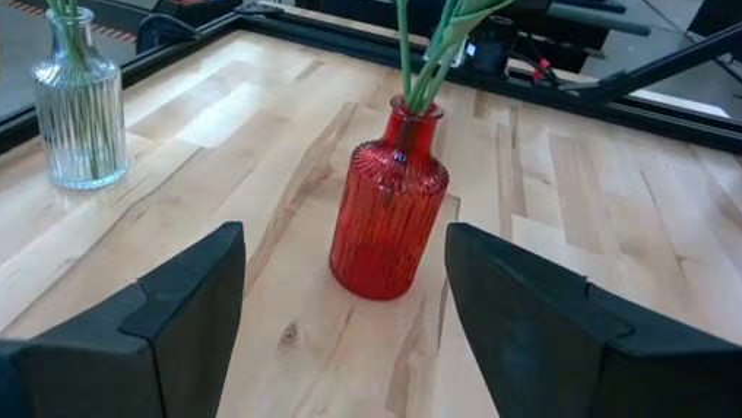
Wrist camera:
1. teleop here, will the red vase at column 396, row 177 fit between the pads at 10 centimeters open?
Yes
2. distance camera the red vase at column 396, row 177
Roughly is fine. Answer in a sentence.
From where the picture was taken, the red vase at column 396, row 177 is about 0.26 meters away.
